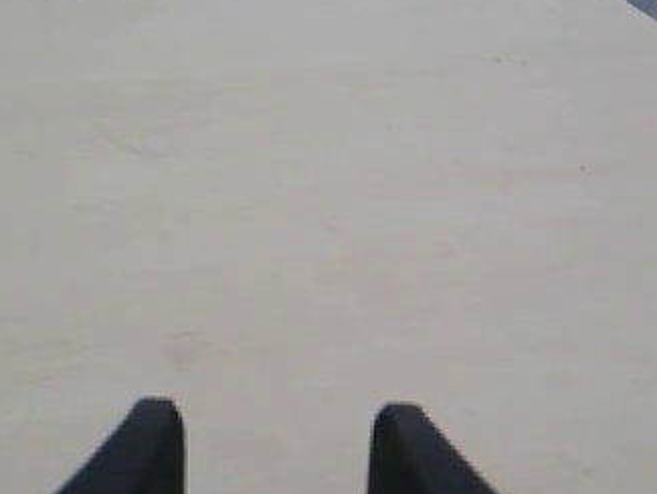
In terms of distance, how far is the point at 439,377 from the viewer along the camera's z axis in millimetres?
375

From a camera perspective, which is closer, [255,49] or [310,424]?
[310,424]

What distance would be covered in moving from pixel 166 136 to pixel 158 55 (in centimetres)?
9.2

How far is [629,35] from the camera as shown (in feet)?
2.05

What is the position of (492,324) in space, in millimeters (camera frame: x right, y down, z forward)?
(64, 31, 401)

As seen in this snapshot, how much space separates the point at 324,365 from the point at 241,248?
0.08 m

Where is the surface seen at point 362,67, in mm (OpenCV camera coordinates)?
(20, -103, 575)

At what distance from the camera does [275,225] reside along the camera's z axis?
1.463 ft

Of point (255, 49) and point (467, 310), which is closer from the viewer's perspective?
point (467, 310)

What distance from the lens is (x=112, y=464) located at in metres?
0.10

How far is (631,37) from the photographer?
621 millimetres

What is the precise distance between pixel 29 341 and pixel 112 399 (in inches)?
1.84

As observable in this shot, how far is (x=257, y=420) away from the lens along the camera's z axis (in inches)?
13.85

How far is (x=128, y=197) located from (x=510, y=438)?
206 mm

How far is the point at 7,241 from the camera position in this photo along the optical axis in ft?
1.39

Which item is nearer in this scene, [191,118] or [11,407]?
[11,407]

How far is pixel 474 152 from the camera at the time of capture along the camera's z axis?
504 millimetres

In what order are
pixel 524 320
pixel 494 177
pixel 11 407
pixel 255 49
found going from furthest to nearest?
pixel 255 49
pixel 494 177
pixel 524 320
pixel 11 407

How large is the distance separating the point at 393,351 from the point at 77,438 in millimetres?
122

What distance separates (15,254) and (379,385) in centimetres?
16.6

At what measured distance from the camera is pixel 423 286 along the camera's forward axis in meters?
0.42

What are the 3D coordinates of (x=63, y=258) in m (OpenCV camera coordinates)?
(-0.113, 0.005, 0.418)

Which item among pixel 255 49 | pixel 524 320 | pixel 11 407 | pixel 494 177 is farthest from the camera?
pixel 255 49
